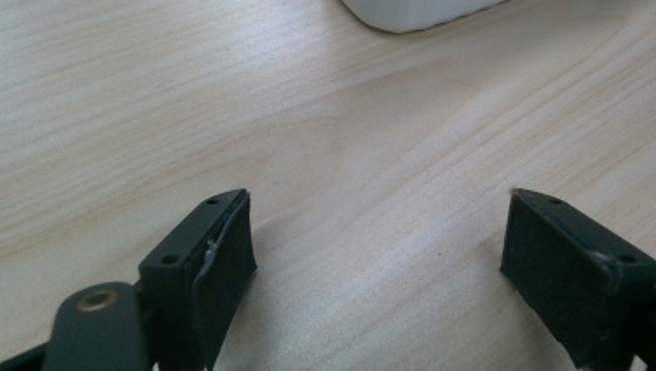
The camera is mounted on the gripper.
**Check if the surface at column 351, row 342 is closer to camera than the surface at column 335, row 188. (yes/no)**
Yes.

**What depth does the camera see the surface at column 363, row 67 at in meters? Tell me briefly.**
Approximately 0.145 meters.

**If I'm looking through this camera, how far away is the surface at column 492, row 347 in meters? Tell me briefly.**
Around 0.093 meters.

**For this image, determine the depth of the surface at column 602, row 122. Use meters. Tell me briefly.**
Roughly 0.128 meters from the viewpoint.

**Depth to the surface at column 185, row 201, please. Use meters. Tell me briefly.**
Depth: 0.118 meters.

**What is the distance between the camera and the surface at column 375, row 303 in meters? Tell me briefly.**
0.100 meters or so.

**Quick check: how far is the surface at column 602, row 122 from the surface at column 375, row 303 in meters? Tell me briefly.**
roughly 0.103 meters

